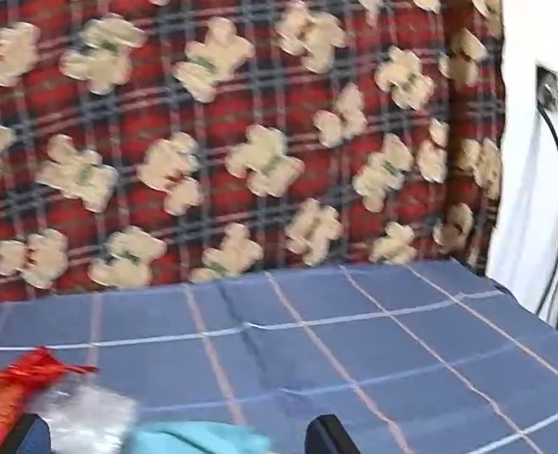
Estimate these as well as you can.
distance camera to pixel [140, 266]: 0.433 m
larger camera distance pixel [422, 166] or pixel [409, 336]: pixel [422, 166]
pixel [466, 243] or pixel [181, 136] nearer camera: pixel [181, 136]
